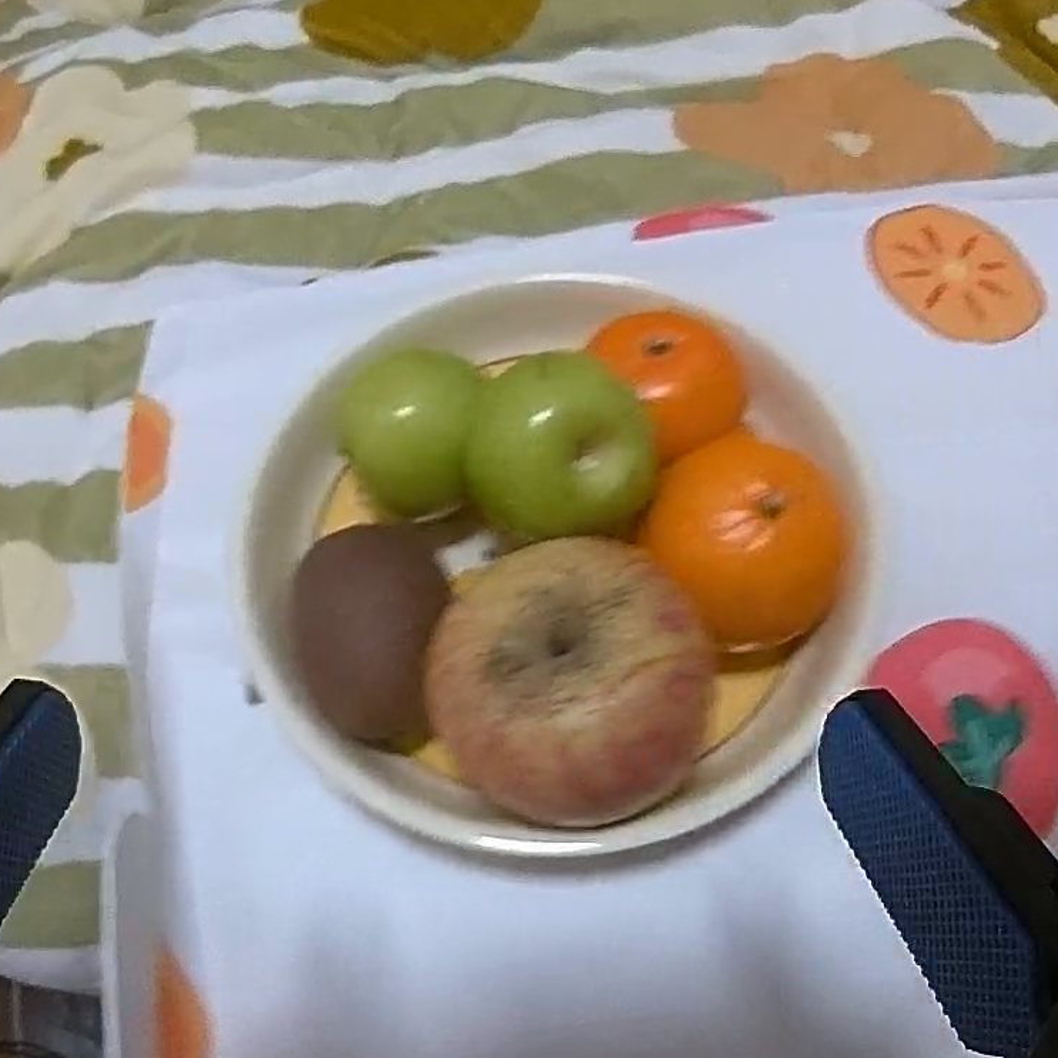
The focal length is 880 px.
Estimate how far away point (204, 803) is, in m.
0.242
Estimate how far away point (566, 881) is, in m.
0.221
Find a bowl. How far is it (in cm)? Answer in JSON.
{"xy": [831, 445], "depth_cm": 25.8}
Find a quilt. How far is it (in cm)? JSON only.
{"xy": [204, 167], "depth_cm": 71.7}
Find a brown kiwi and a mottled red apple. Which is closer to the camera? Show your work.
Brown kiwi: pixel (368, 630), depth ≈ 23.2 cm
Mottled red apple: pixel (568, 680), depth ≈ 18.6 cm
Comparison: 18.6 < 23.2
Closer: mottled red apple
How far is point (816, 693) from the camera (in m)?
0.214
